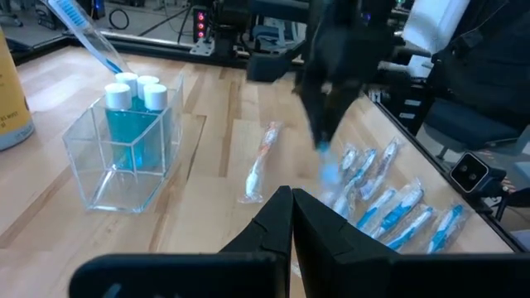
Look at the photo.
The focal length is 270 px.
**How far off are the gripper fingertips from the orange wrapped toothbrush @ (258,165)?
[A] 48.9 cm
[B] 25.3 cm**
B

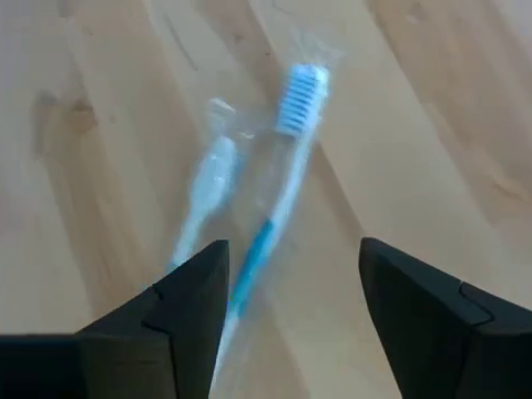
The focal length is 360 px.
**How far off are the gripper fingertips from the wrapped blue-and-white plastic toothbrush @ (292,183)?
[A] 3.9 cm
[B] 1.3 cm
[C] 2.7 cm
[D] 1.9 cm**
A

